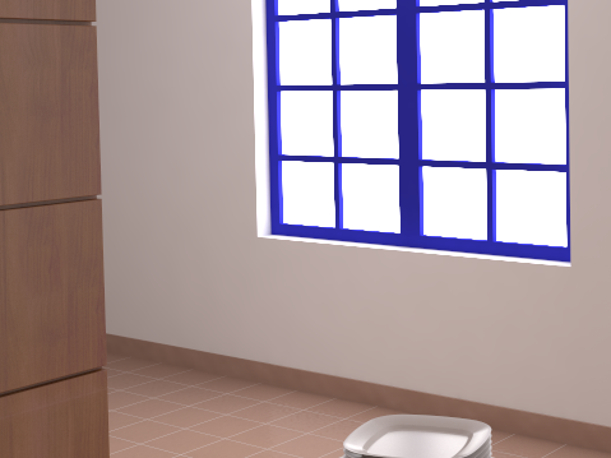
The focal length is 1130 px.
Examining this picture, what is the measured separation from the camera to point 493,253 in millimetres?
4757

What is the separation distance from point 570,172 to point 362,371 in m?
1.43

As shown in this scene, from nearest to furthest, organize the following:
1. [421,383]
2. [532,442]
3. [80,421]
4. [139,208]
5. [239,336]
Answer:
[80,421]
[532,442]
[421,383]
[239,336]
[139,208]

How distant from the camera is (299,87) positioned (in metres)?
5.39

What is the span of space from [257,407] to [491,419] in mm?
1095

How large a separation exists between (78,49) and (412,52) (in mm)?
2536

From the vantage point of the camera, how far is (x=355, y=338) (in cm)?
520

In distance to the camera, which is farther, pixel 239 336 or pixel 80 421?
pixel 239 336

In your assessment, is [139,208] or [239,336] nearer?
[239,336]

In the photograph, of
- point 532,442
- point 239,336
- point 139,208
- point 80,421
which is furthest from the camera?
point 139,208

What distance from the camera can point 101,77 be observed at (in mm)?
6209

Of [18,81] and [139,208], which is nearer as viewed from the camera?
[18,81]

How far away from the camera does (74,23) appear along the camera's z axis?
2.62 metres

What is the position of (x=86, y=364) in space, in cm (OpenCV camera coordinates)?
(-50, 31, 270)

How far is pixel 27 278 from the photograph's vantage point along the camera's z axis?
8.41 ft

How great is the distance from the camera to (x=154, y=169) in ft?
19.7

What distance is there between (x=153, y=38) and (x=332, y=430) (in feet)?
7.54

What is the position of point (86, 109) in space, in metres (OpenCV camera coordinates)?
(-0.50, -0.28, 2.64)

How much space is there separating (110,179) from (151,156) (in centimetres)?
36

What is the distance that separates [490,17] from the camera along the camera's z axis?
4631mm

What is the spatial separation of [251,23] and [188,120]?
26.0 inches

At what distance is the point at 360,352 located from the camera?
17.0 ft

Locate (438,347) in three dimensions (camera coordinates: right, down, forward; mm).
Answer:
(572, 509, 4889)
